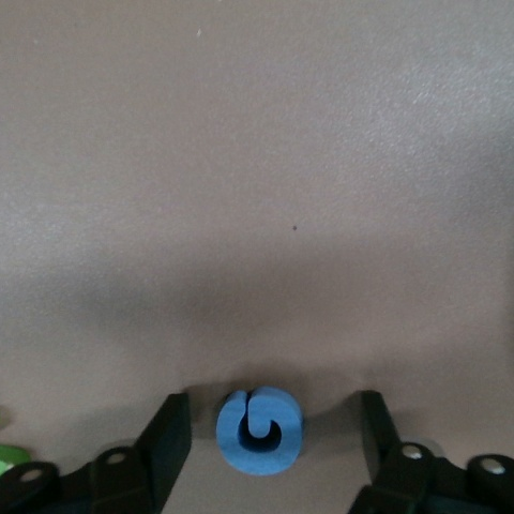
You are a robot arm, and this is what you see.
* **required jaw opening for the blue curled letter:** 32 millimetres
